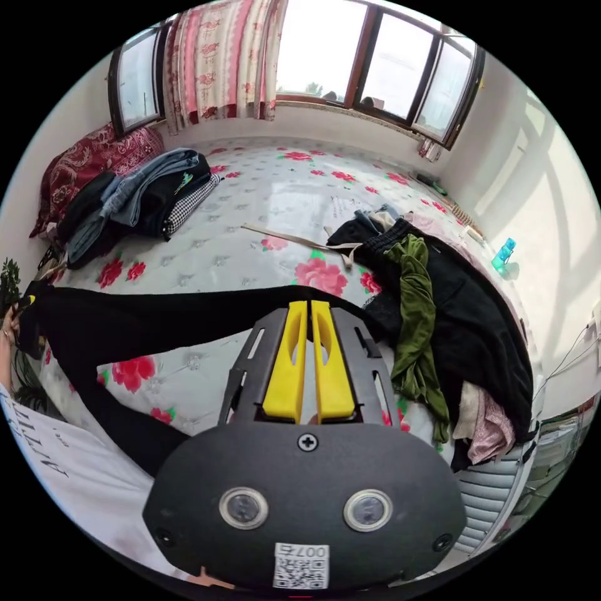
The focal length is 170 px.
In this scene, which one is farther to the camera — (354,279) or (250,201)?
(250,201)

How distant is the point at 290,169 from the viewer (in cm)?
91.2

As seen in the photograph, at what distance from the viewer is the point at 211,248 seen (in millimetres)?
543

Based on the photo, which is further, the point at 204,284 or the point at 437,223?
the point at 437,223

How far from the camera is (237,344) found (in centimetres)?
41.0

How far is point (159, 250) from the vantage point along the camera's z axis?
52.1cm

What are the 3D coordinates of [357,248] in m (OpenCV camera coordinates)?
(0.198, -0.205, 0.581)

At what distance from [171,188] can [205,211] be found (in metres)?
0.19

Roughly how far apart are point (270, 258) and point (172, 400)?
0.49 meters

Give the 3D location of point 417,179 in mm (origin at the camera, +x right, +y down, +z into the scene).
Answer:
(1229, -1339, 1318)

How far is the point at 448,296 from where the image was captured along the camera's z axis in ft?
1.39

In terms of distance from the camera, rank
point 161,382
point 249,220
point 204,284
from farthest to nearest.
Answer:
point 249,220 → point 204,284 → point 161,382

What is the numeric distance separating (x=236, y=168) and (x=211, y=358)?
45.04 inches

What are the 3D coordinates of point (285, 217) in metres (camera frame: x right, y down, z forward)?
(-0.066, -0.361, 0.656)

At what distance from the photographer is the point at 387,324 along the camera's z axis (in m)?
0.41

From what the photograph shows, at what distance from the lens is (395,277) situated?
487mm

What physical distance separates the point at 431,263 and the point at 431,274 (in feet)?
0.14

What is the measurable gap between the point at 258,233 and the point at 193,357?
46.2 cm

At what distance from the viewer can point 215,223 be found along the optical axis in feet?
1.98

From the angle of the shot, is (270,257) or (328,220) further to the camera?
(328,220)

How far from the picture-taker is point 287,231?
61.7 centimetres

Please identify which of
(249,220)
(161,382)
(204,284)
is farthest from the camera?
(249,220)

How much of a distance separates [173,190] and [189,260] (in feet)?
1.01
